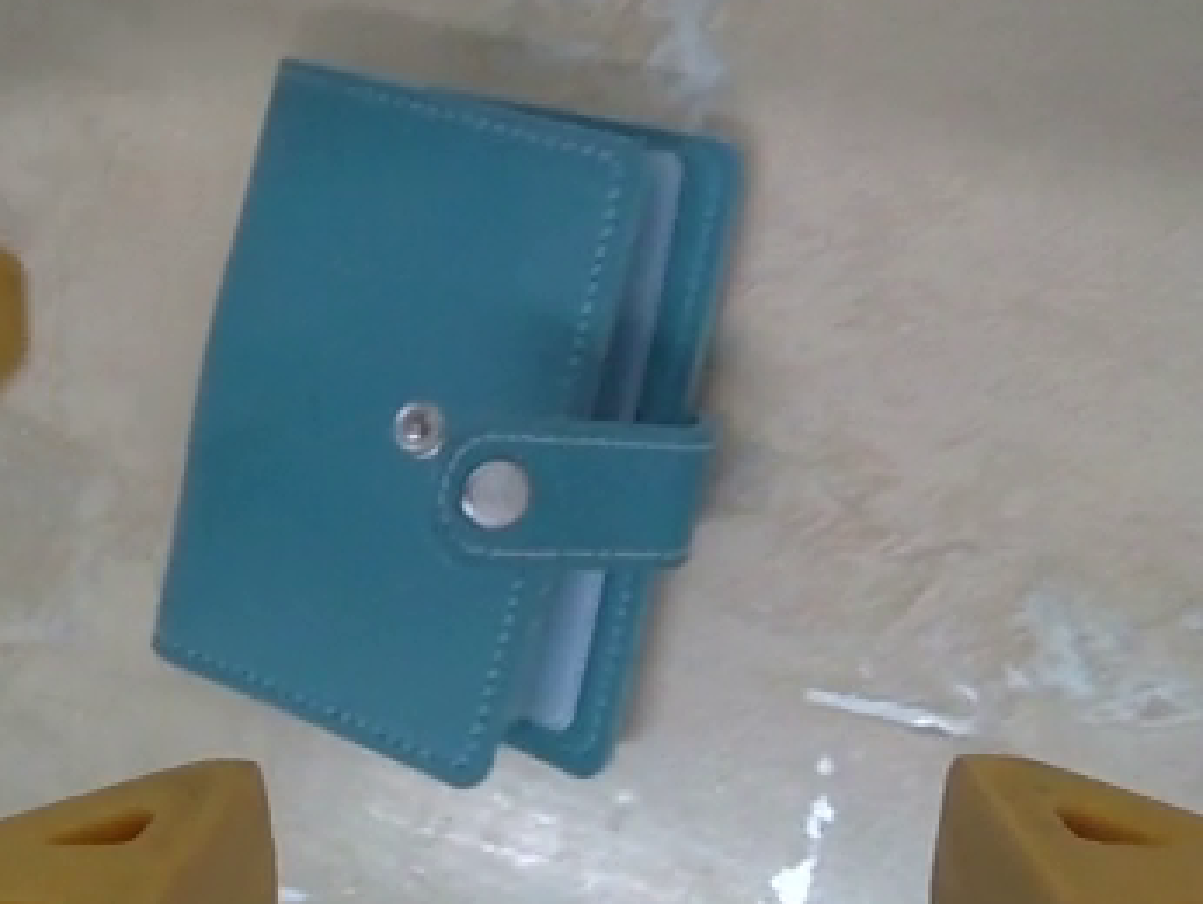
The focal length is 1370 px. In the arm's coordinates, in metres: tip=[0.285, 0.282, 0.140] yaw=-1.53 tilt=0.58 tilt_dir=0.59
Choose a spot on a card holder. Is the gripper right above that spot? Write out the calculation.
Card holder: at (418, 425)
Going straight down, the gripper lands at: (879, 563)
Gap right in the picture ~ -0.070 m
Gap up in the picture ~ 0.021 m
Picture right, in the arm's axes = (cos(yaw), sin(yaw)) = (cos(-1.53), sin(-1.53)) = (0.041, -0.999)
Picture up, in the arm's axes = (-sin(yaw), cos(yaw)) = (0.999, 0.041)
Move = gap right * picture right + gap up * picture up = -0.070 * (0.041, -0.999) + 0.021 * (0.999, 0.041) = (0.018, 0.071) m
Goal = tip + move = (0.285, 0.282) + (0.018, 0.071) = (0.303, 0.353) m
Distance to move = sqrt(0.018**2 + 0.071**2) = 0.073 m
Lined up (within 0.02 m)? 0.073 >= 0.02, so no
